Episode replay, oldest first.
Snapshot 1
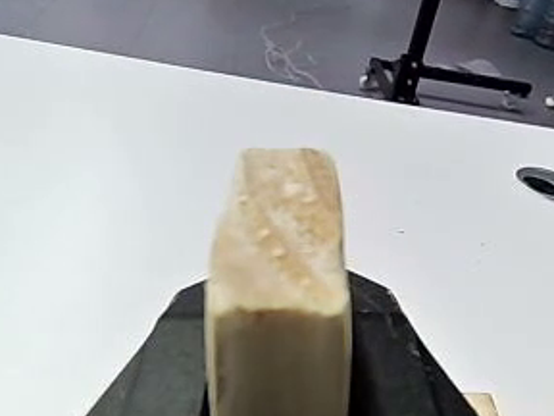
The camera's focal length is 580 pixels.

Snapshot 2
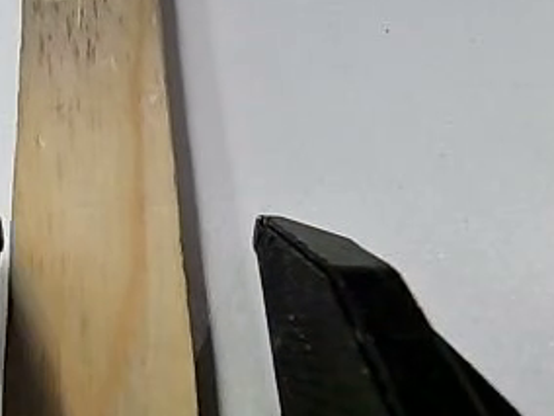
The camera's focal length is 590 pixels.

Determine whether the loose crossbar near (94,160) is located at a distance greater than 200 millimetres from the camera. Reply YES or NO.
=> NO.
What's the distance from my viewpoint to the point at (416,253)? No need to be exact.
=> 116 millimetres.
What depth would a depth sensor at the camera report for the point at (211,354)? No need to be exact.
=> 106 millimetres.
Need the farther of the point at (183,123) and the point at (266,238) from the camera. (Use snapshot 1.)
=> The point at (183,123).
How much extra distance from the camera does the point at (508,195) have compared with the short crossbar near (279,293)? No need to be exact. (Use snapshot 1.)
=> 358 millimetres.
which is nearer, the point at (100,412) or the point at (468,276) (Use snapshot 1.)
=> The point at (100,412).
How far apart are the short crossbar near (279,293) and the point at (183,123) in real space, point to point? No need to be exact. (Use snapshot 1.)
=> 377 millimetres.
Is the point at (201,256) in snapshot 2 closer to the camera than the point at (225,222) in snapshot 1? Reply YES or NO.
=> NO.
